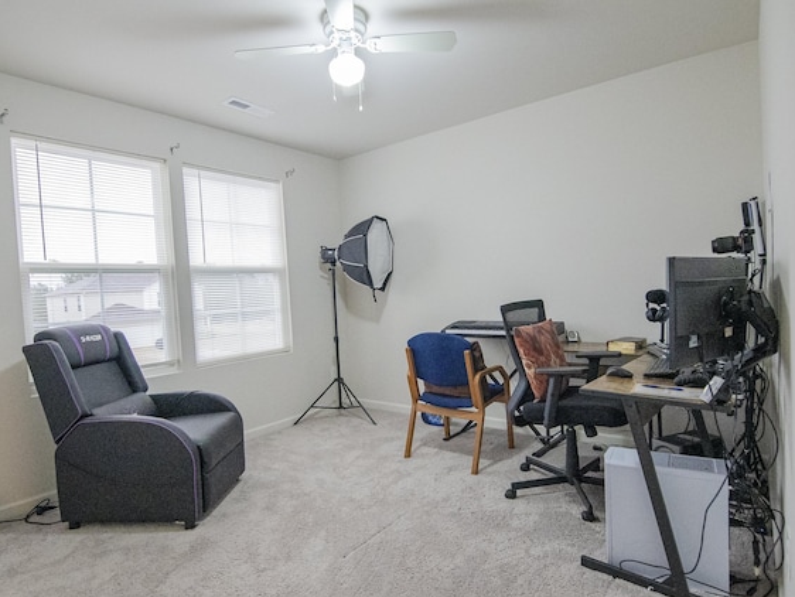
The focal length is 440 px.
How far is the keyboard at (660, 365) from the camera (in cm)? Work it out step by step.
Edge pixels: (644, 373), (676, 373)
True size: about 14.6 cm
Size in the image = 676 - 644 = 32 px
Distance from the camera = focal length * true size / size in the image = 440 * 14.6 / 32 = 200.8 cm
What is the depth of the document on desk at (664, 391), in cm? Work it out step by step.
Edge pixels: (634, 388), (701, 394)
True size: about 26.1 cm
Size in the image = sqrt((701 - 634)^2 + (394 - 388)^2) = 67 px
Distance from the camera = focal length * true size / size in the image = 440 * 26.1 / 67 = 171.4 cm
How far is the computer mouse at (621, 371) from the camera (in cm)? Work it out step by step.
Edge pixels: (607, 370), (633, 374)
True size: about 12.3 cm
Size in the image = sqrt((633 - 607)^2 + (374 - 370)^2) = 26 px
Distance from the camera = focal length * true size / size in the image = 440 * 12.3 / 26 = 208.2 cm
